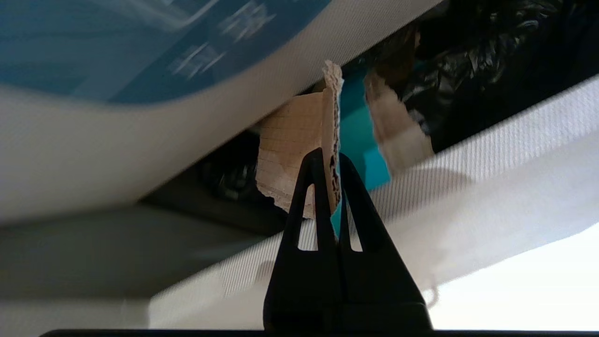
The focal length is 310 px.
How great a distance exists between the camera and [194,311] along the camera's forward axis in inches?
6.34

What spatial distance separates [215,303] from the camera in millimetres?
158
